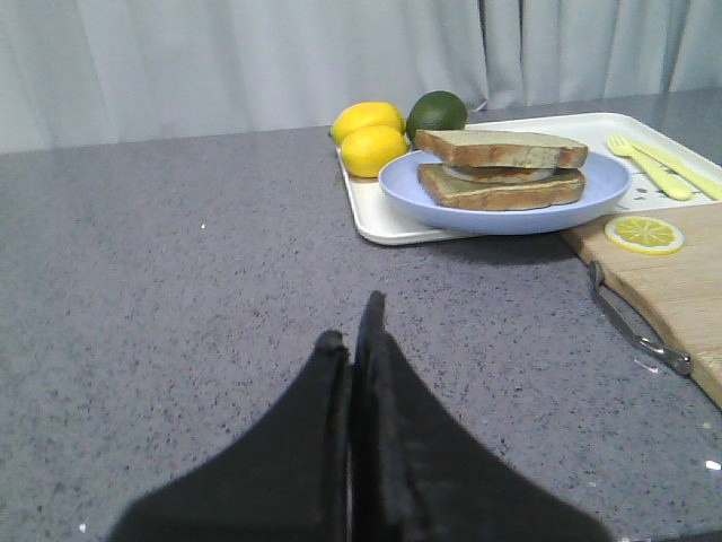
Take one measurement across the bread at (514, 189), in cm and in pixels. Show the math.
True size ≈ 14.3 cm
Opposite edges: (422, 185), (581, 192)
Size in pixels = √((581 - 422)² + (192 - 185)²) = 159 px
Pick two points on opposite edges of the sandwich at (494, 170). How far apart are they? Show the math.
True size ≈ 15.1 cm
Opposite edges: (419, 170), (579, 170)
Size in pixels = 579 - 419 = 160 px
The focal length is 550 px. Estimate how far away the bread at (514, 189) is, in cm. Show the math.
Depth = focal length × true size / size in pixels = 550 × 14.3 / 159 = 49.5 cm
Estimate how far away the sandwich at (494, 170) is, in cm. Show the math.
Depth = focal length × true size / size in pixels = 550 × 15.1 / 160 = 51.9 cm
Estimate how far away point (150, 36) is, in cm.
69.9
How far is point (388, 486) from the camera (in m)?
0.069
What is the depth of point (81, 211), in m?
0.583
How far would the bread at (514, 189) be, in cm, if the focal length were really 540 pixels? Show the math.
Depth = focal length × true size / size in pixels = 540 × 14.3 / 159 = 48.6 cm
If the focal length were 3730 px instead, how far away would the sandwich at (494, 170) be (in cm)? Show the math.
Depth = focal length × true size / size in pixels = 3730 × 15.1 / 160 = 352.0 cm
